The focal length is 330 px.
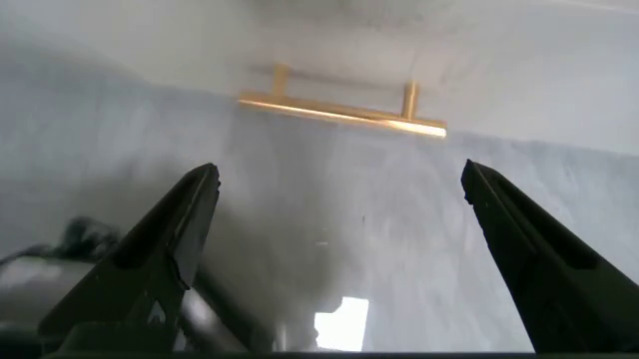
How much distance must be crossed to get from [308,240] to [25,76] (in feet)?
2.25

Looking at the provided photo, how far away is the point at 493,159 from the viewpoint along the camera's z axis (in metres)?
0.65

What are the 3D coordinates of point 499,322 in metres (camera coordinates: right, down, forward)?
(0.366, 0.290, 0.650)

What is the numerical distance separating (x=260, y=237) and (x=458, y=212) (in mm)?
404

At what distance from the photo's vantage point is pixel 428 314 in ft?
2.12

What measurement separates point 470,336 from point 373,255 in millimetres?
251

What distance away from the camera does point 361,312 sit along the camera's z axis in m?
0.66

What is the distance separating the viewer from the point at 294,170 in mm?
656

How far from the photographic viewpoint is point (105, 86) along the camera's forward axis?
0.67 m

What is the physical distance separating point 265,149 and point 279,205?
0.12 metres

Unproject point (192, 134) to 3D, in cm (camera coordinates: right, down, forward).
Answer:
(-25.7, -9.1, 66.4)

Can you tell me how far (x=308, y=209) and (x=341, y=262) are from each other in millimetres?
126

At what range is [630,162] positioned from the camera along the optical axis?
0.65 meters

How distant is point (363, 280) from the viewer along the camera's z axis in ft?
2.12

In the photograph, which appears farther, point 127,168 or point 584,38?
point 127,168

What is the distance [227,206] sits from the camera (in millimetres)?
654

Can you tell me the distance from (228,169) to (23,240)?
1.460 ft

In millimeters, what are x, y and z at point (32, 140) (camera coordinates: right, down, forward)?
(-598, -81, 675)

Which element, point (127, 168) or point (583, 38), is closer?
point (583, 38)

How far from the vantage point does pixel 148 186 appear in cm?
65.9

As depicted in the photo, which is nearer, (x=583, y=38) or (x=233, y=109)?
(x=583, y=38)
